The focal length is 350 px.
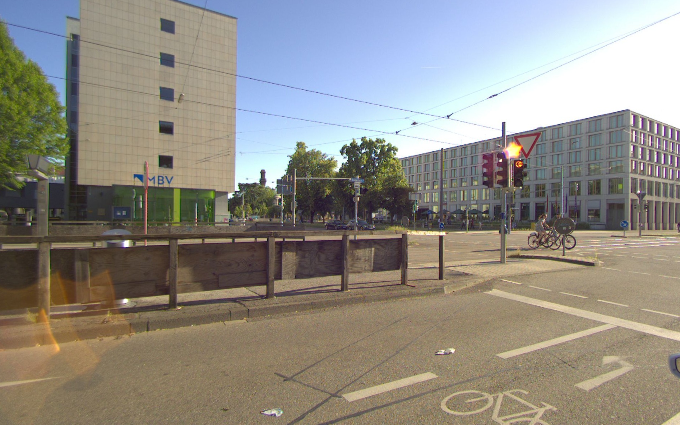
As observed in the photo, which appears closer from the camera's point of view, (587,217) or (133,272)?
(133,272)

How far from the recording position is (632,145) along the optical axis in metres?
71.3

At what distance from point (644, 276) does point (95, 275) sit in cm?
1194

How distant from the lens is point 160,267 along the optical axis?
4.99 m

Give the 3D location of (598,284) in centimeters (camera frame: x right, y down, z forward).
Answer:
(583, 155, 791)

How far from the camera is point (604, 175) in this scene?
2851 inches

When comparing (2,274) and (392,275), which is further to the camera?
(392,275)

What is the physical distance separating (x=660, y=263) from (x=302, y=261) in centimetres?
1283

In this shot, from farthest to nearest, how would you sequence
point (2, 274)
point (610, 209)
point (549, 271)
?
point (610, 209), point (549, 271), point (2, 274)

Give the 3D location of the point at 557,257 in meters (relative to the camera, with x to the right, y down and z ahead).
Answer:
(7.52, 1.50, 12.14)

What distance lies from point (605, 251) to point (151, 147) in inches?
1461

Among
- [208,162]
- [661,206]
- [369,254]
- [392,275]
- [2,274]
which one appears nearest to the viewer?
[2,274]

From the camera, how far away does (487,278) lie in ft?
27.6

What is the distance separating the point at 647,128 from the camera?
75.2 m

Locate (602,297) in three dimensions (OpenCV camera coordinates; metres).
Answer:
(5.02, 1.56, 6.73)

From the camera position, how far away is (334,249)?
644cm

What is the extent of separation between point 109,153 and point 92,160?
1.47 m

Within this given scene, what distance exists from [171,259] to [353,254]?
10.1 ft

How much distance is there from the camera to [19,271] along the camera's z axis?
4.28 meters

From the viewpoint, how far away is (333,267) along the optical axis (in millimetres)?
6430

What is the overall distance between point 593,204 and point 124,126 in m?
84.2

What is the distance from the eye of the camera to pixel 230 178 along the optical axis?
1540 inches

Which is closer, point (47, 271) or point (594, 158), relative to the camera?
point (47, 271)
